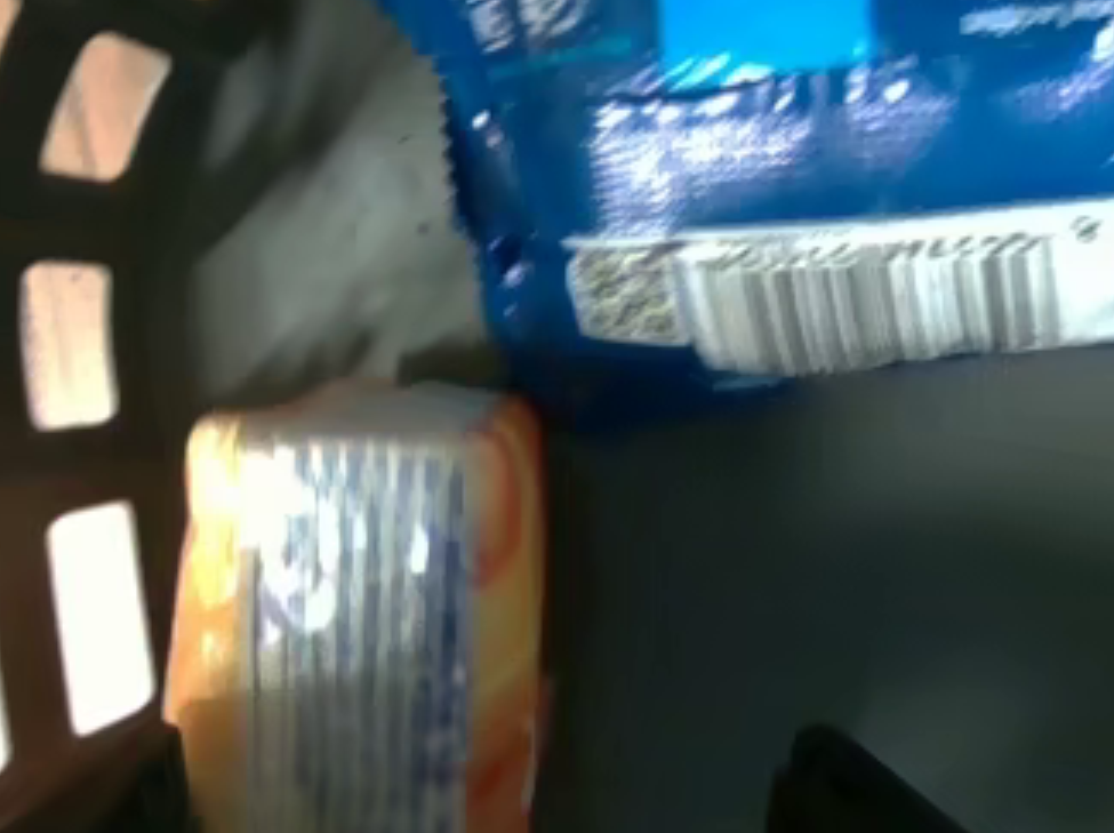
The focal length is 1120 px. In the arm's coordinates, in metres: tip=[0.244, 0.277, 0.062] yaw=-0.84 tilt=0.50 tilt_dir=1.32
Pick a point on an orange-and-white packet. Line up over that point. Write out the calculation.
Orange-and-white packet: pixel (365, 701)
Going straight down, the gripper lands at: (463, 788)
Offset right in the picture ~ -0.008 m
Offset up in the picture ~ 0.007 m
Picture right, in the arm's axes = (cos(yaw), sin(yaw)) = (cos(-0.84), sin(-0.84)) = (0.667, -0.745)
Picture up, in the arm's axes = (-sin(yaw), cos(yaw)) = (0.745, 0.667)
Move = offset right * picture right + offset up * picture up = -0.008 * (0.667, -0.745) + 0.007 * (0.745, 0.667) = (0.000, 0.011) m
Goal = tip + move = (0.244, 0.277) + (0.000, 0.011) = (0.244, 0.288) m
Length of the move = sqrt(0.000**2 + 0.011**2) = 0.011 m
Lined up before the move (within 0.02 m)? 0.011 < 0.02, so yes
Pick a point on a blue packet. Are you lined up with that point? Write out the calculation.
Blue packet: pixel (982, 80)
Going straight down, the gripper lands at: (463, 788)
Offset right in the picture ~ 0.039 m
Offset up in the picture ~ 0.059 m
Picture right, in the arm's axes = (cos(yaw), sin(yaw)) = (cos(-0.84), sin(-0.84)) = (0.667, -0.745)
Picture up, in the arm's axes = (-sin(yaw), cos(yaw)) = (0.745, 0.667)
Move = offset right * picture right + offset up * picture up = 0.039 * (0.667, -0.745) + 0.059 * (0.745, 0.667) = (0.070, 0.010) m
Goal = tip + move = (0.244, 0.277) + (0.070, 0.010) = (0.314, 0.287) m
Length of the move = sqrt(0.070**2 + 0.010**2) = 0.071 m
Lined up (within 0.02 m)? 0.071 >= 0.02, so no
